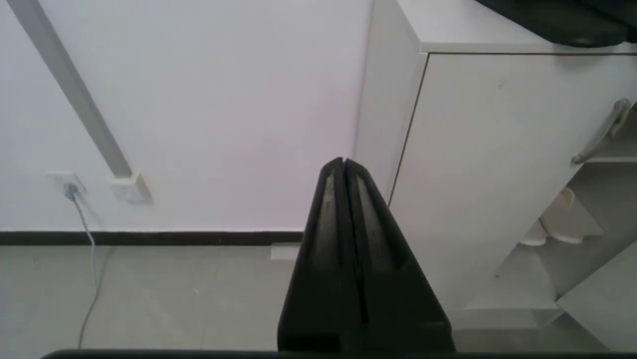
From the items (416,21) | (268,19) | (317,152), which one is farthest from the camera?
(317,152)

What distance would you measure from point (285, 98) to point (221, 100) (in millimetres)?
119

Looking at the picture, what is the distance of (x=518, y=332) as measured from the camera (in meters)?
0.824

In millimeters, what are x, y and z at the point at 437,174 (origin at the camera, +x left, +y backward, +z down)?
(-143, -385, -11)

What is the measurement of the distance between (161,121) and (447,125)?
0.532m

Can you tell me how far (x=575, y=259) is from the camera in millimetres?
653

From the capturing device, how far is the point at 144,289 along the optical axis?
831 mm

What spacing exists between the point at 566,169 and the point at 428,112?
219 mm

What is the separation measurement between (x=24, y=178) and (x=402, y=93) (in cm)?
85.4

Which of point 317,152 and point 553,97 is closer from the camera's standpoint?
point 553,97

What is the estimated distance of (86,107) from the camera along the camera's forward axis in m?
0.590

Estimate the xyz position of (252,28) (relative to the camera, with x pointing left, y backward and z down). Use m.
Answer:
(0.105, -0.520, -0.250)

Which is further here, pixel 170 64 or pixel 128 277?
pixel 128 277

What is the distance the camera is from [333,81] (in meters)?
0.577

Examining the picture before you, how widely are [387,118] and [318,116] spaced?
0.841 feet

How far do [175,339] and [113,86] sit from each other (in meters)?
0.577

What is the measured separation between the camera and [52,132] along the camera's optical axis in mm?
640

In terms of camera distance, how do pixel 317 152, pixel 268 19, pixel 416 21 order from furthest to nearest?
pixel 317 152 > pixel 268 19 > pixel 416 21

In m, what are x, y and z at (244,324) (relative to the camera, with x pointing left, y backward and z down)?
(0.179, -0.791, 0.346)

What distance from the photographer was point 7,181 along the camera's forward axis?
73.3 cm

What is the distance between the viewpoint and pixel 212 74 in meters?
0.568

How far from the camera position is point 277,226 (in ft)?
2.853

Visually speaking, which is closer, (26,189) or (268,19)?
(268,19)
